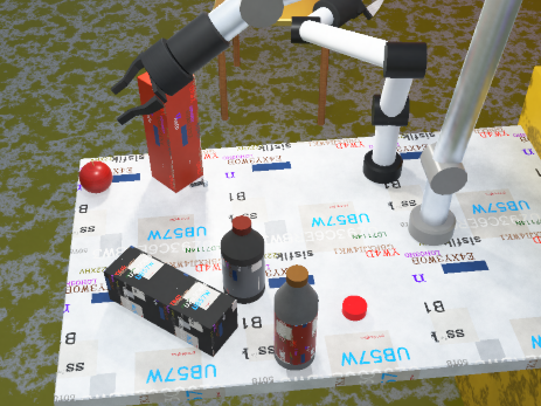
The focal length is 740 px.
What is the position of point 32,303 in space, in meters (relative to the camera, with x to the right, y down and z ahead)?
(-0.738, 0.311, 2.272)

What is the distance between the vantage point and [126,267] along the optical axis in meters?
1.16

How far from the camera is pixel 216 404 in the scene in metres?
2.02

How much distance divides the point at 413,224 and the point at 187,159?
419mm

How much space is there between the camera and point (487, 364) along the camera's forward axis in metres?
1.12

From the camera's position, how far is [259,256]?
3.726ft

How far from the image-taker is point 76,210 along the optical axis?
1351 millimetres

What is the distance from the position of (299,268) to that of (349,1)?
2.594ft

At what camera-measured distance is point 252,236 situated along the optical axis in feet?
3.69

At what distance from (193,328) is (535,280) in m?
0.57

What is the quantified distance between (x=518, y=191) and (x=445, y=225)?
0.20m

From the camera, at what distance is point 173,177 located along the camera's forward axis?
135.5 cm

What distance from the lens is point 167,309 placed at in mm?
1108

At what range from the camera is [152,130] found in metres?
1.32

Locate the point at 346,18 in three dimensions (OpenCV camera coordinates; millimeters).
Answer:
(161, -393, 1592)

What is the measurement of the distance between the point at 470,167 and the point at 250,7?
636 millimetres

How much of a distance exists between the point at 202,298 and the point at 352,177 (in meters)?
0.44

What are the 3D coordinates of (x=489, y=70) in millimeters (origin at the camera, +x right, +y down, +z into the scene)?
(307, -186, 1060)
